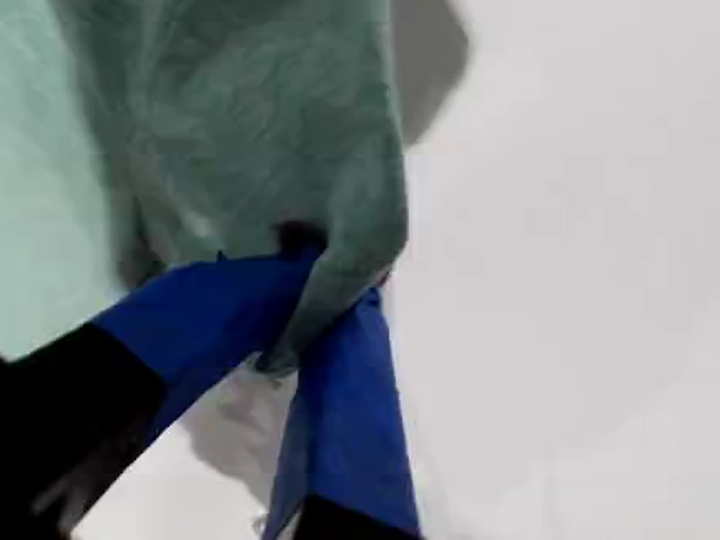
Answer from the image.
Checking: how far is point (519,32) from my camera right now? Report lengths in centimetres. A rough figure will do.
17 centimetres
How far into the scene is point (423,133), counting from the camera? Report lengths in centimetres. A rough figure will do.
18 centimetres
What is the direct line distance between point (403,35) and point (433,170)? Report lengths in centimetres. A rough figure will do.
3 centimetres
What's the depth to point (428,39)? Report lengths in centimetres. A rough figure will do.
17 centimetres
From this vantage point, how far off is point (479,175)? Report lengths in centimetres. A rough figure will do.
19 centimetres
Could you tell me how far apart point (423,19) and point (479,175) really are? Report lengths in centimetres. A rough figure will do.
4 centimetres
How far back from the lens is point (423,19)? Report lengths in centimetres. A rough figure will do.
17 centimetres
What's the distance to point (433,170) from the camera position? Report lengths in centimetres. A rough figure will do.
19 centimetres
